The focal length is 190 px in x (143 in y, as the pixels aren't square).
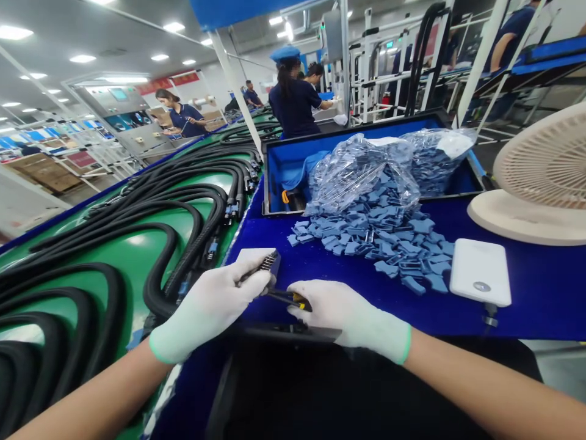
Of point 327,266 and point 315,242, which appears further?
point 315,242

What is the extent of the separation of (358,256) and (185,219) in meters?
0.74

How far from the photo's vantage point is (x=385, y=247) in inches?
15.82

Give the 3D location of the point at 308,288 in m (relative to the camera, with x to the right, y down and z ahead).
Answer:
(0.021, 0.132, 0.279)

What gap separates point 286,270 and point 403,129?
2.489ft

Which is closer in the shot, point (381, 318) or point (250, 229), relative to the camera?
point (381, 318)

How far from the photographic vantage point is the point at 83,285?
613mm

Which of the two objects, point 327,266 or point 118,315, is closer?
point 327,266

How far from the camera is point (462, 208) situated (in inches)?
21.65

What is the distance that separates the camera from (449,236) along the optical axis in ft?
1.80

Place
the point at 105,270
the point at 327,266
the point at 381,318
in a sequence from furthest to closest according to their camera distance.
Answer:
the point at 105,270, the point at 327,266, the point at 381,318

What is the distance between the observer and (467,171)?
0.57m

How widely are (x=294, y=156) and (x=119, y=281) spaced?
2.822ft

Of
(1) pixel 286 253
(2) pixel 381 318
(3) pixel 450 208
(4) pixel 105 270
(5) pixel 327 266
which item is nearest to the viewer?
(2) pixel 381 318

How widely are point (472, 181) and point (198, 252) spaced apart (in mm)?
846

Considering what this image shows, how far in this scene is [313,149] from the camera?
790mm

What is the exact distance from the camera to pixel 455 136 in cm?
51.1

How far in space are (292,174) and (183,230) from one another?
1.804 ft

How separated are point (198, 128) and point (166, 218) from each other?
3.20 meters

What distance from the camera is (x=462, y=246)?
1.259 feet

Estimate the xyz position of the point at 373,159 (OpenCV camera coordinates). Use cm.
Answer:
(20.6, -20.3, 49.7)

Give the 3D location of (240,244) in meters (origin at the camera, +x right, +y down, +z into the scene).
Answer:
(-0.158, 0.096, 0.571)

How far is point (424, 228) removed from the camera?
42.8cm
